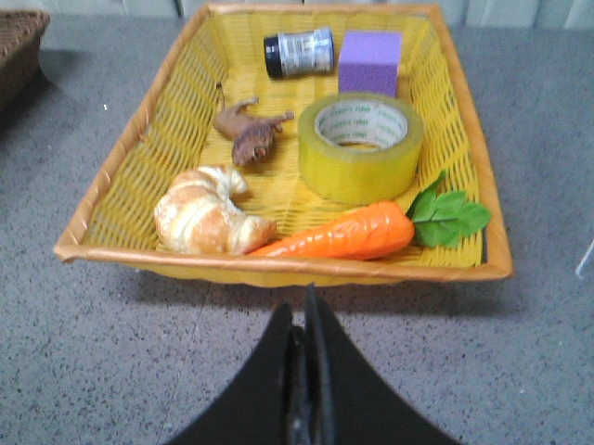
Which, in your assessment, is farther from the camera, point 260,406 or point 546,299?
point 546,299

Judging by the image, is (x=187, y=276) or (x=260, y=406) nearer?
(x=260, y=406)

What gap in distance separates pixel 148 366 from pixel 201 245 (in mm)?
89

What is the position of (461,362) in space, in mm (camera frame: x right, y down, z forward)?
(111, 101, 306)

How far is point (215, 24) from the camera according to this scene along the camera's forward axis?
21.55 inches

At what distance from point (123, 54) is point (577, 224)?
1.906ft

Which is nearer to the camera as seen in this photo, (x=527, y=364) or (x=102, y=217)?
(x=527, y=364)

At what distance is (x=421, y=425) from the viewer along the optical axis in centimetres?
6.4

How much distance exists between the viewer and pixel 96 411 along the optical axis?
29.1 cm

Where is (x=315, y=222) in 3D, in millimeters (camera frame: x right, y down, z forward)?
(18, 10, 389)

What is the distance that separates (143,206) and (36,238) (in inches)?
4.11

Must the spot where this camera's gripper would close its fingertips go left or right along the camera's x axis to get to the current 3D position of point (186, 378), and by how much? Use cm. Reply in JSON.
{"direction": "left", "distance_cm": 7.4}

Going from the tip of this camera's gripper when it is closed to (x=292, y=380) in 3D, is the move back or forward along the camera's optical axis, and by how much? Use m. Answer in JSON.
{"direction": "back", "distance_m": 0.032}

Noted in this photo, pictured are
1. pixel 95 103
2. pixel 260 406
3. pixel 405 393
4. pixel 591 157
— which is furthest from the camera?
pixel 95 103

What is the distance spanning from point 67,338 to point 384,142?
1.040 feet

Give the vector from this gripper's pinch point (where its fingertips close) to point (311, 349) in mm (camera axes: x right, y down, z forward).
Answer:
(0, -4, -25)

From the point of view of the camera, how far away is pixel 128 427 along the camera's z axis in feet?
0.928

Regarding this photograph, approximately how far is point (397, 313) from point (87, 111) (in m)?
0.420

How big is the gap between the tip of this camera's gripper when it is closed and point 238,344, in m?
0.217

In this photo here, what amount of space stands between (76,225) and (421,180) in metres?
0.285

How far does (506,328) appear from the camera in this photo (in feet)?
1.059

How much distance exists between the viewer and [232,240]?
0.330 meters

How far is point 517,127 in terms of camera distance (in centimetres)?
49.1

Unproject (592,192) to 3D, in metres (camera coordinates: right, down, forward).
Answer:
(0.270, -0.018, 0.417)

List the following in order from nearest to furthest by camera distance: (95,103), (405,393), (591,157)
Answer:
1. (405,393)
2. (591,157)
3. (95,103)

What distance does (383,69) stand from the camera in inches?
18.01

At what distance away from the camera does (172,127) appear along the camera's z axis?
44.3 cm
